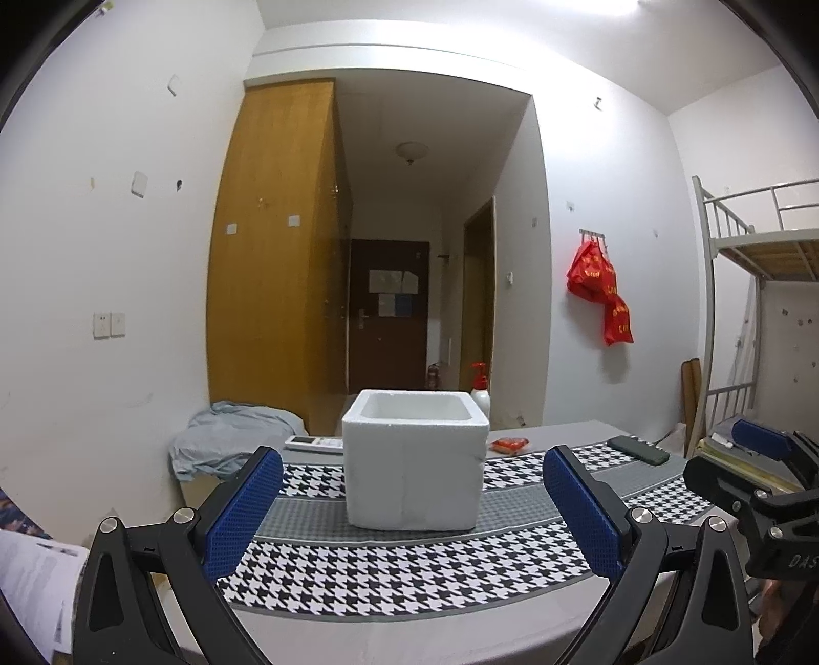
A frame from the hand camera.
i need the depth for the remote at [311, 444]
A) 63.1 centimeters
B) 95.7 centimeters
A) 63.1 centimeters
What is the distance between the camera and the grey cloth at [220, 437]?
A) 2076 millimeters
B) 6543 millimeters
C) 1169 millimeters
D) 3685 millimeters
C) 1169 millimeters
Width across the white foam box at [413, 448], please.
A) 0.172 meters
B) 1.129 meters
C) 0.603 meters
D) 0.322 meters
A) 0.172 meters
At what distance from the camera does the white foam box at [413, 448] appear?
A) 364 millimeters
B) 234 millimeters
A) 364 millimeters
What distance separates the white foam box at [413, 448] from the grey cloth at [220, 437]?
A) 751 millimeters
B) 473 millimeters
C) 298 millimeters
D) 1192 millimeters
D) 1192 millimeters
